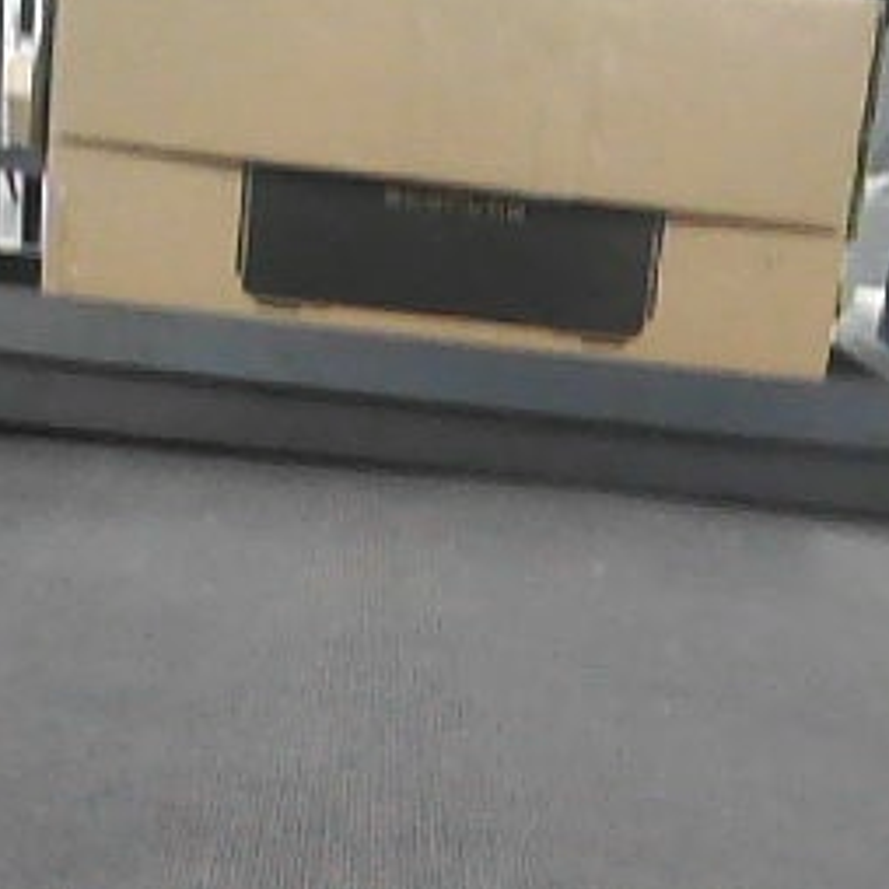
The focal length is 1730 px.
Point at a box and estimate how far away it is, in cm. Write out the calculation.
Pixel: (313, 127)
Opposite edges: (54, 96), (853, 190)
Span in pixels = sqrt((853 - 54)^2 + (190 - 96)^2) = 805 px
True span: about 44.8 cm
Distance from the camera = focal length * true span / span in pixels = 1730 * 44.8 / 805 = 96.3 cm
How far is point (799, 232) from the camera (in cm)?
97.7
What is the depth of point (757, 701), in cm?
68.4
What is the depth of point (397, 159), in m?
0.958
